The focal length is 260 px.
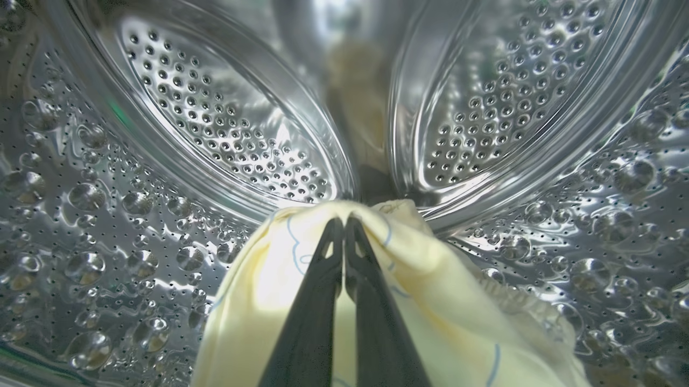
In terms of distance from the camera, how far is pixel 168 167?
0.836 ft

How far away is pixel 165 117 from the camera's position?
0.248 m

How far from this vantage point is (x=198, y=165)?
10.52 inches
